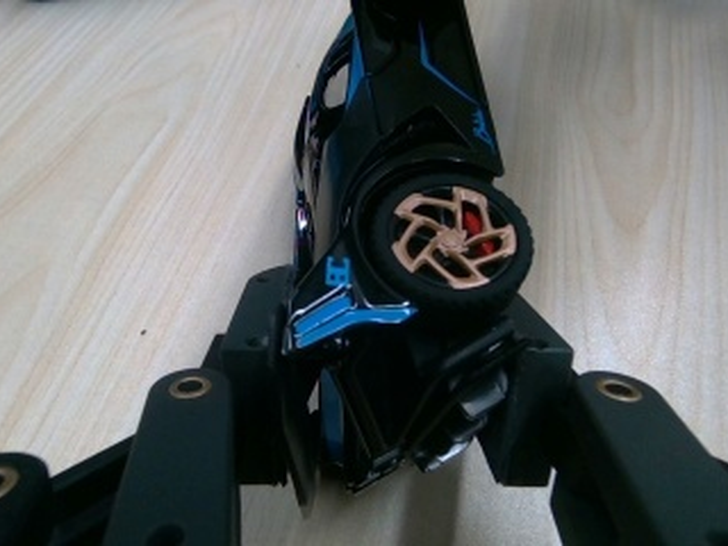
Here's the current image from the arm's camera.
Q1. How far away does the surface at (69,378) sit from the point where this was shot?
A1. approx. 126 mm

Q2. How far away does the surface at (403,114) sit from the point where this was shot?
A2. approx. 85 mm

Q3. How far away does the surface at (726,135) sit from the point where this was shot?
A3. approx. 169 mm

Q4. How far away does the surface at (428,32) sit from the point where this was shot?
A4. approx. 93 mm

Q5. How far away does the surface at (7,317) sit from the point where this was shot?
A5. approx. 136 mm

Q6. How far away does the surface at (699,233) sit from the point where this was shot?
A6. approx. 148 mm

